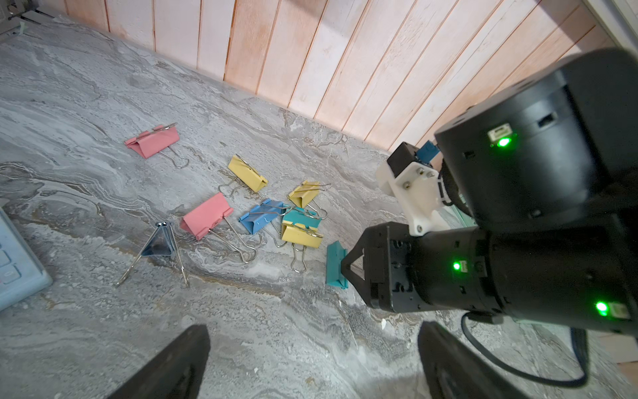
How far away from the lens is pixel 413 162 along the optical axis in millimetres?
191

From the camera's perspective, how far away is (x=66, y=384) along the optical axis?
0.142m

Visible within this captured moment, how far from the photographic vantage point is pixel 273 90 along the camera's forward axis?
1.521ft

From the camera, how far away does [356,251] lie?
0.695 ft

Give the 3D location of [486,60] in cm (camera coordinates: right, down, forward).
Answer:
(35.9, -27.8, 46.2)

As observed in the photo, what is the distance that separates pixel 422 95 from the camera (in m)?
0.502

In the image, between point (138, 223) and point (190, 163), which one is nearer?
point (138, 223)

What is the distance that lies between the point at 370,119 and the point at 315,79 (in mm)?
158

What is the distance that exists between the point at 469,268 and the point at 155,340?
0.229 meters

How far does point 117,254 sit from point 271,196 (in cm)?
16.6

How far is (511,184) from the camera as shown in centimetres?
9.3

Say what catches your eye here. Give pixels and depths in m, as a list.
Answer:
- pale blue clip [159,243]: 0.206 m

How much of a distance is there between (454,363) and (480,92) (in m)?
0.620

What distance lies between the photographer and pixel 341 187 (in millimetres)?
382

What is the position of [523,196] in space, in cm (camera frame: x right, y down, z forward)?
(8.6, -0.3, 9.2)

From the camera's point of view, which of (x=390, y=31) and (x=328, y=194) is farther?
(x=390, y=31)

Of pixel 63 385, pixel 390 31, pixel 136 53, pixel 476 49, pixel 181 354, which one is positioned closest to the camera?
pixel 181 354

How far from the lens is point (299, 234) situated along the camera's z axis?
0.879 feet
